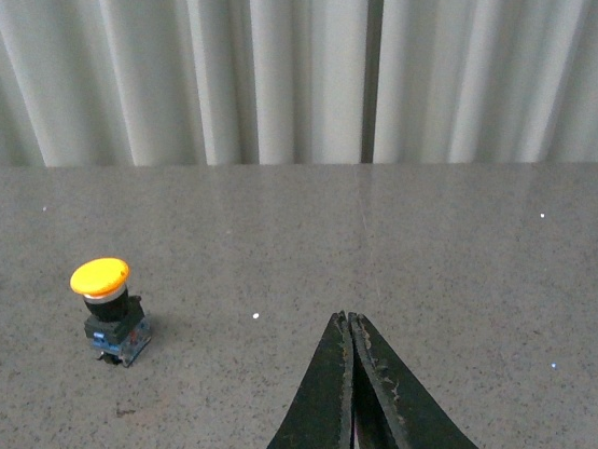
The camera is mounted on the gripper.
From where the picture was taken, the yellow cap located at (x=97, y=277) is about 30cm away.
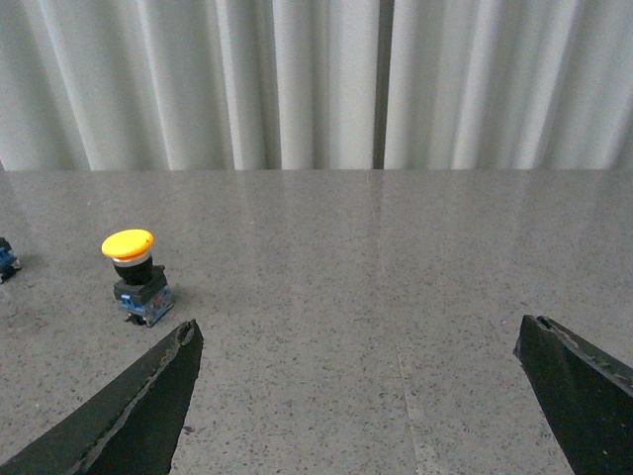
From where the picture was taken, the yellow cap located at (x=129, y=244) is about 31cm away.
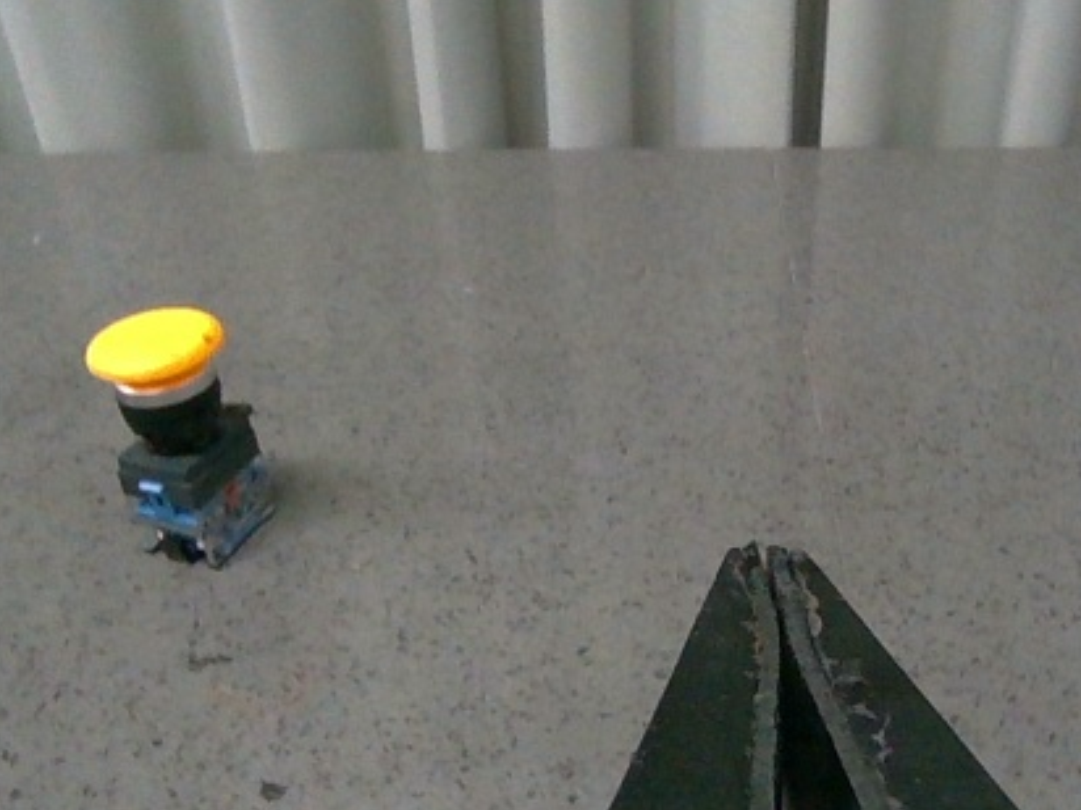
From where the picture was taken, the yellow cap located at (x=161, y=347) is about 31cm away.
